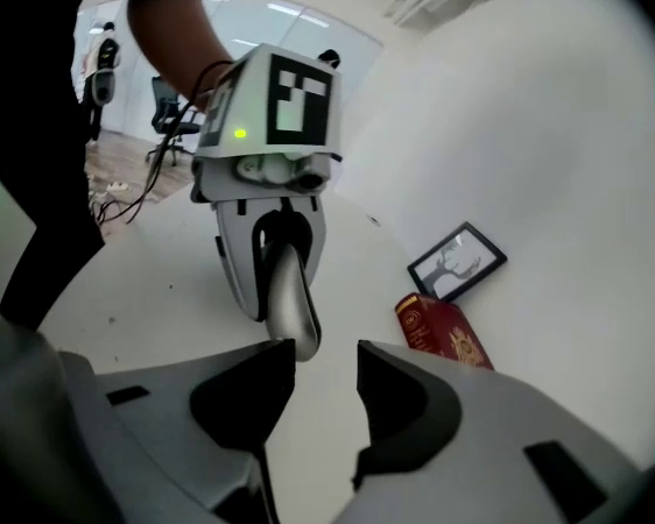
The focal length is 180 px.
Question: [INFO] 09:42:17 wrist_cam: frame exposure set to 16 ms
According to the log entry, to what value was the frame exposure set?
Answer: The frame exposure was set to 16 ms.

Question: I want the one farther from the camera, the spot at pixel (379, 356) or the mouse at (287, 290). Tell me briefly.
Answer: The mouse at (287, 290), I'd say.

Question: Report the point-to-point distance between the mouse at (287, 290) and the spot at pixel (423, 261). Tell me briefly.
Answer: Roughly 0.421m in a straight line.

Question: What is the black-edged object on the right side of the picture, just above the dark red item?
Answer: It is a framed picture with a black frame.

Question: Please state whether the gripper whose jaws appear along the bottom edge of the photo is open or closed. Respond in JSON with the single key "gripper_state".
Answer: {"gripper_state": "open"}

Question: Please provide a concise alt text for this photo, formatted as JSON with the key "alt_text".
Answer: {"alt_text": "Wrist-camera view of a gripper above a white surface, facing a second gripper that bears a black-and-white marker and holds a smooth silver object."}

Question: Is the spot at pixel (396, 222) further back in the scene than the spot at pixel (416, 224)? (Y/N)
Answer: Y

Question: Camera-to-spot at pixel (352, 105) range? Tell me briefly.
Answer: Maybe 1.719m.

